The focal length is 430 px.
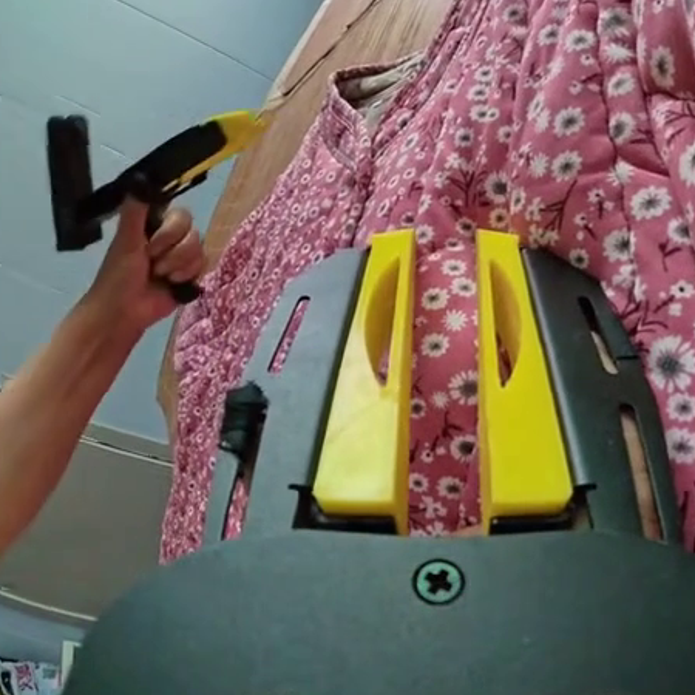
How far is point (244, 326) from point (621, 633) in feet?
1.171

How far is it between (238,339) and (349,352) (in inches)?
11.99

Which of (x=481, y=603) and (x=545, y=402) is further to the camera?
(x=545, y=402)

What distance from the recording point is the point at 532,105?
127 millimetres

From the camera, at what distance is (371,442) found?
0.242 feet

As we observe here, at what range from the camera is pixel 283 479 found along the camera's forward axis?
72 millimetres

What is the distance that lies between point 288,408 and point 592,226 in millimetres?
89

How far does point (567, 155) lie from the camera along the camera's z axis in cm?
10.8

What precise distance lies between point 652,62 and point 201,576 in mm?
146

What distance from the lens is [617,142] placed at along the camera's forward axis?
0.309 ft

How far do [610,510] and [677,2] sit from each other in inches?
4.84

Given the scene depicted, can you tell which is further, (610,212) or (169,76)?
(169,76)

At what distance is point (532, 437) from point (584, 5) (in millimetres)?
146

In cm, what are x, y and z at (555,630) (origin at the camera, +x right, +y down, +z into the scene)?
(2.2, 3.5, 4.3)

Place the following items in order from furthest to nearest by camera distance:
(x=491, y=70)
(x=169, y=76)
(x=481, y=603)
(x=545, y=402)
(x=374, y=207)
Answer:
(x=169, y=76) > (x=374, y=207) > (x=491, y=70) > (x=545, y=402) > (x=481, y=603)

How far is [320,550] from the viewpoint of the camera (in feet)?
0.185

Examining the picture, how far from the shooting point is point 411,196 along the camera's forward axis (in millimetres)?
194

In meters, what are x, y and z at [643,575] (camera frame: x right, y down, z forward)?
(0.035, 0.032, 0.044)

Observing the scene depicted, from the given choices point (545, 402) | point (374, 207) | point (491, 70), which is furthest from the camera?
point (374, 207)

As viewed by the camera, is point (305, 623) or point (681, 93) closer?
point (305, 623)

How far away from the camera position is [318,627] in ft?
0.162

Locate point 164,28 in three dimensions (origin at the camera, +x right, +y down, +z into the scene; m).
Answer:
(-0.772, -1.135, 1.313)

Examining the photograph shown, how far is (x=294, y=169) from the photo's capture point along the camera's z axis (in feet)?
1.288
